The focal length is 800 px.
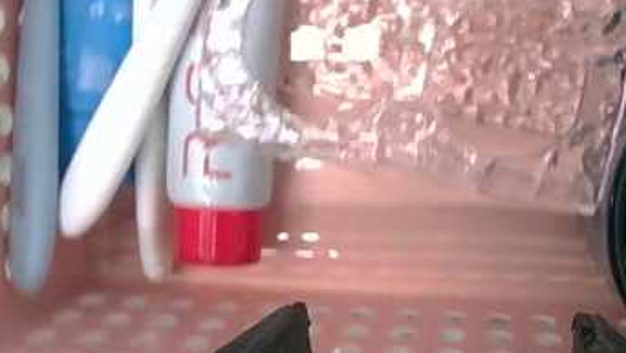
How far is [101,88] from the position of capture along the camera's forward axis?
10.17 inches

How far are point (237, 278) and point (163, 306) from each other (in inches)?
1.15

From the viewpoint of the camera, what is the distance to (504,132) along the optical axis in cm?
26.3

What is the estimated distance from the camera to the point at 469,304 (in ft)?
0.868

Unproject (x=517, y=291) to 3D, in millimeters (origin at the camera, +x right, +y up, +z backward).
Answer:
(71, -40, -270)

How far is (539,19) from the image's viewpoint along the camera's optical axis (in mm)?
256

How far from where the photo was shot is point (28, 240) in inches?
10.02

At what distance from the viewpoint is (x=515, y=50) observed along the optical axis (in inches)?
10.17

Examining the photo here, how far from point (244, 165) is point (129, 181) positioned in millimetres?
44

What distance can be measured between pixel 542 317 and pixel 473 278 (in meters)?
0.030

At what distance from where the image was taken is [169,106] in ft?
0.847

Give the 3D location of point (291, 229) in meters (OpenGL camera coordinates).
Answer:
(-0.006, -0.019, -0.282)

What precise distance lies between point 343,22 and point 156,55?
0.197ft

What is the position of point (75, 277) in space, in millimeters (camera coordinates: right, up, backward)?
(-76, -33, -277)

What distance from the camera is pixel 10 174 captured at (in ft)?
0.848

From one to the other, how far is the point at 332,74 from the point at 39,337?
12.0 centimetres

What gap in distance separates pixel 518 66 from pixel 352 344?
10.6cm

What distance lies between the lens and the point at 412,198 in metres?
0.272
